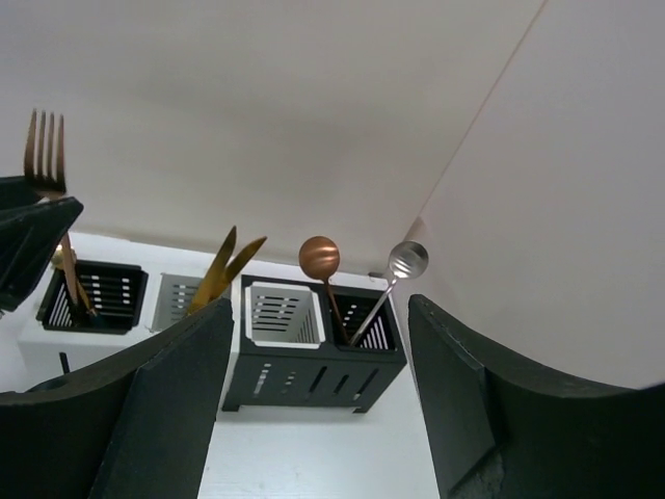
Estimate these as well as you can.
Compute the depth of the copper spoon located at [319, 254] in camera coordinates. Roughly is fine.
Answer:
480 millimetres
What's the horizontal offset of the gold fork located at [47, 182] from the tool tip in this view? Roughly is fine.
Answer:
Left: 205 millimetres
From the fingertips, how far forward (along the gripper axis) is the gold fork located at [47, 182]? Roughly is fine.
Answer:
150 millimetres
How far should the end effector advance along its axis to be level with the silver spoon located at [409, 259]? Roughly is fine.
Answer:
238 millimetres
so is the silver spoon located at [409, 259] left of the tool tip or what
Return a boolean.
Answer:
False
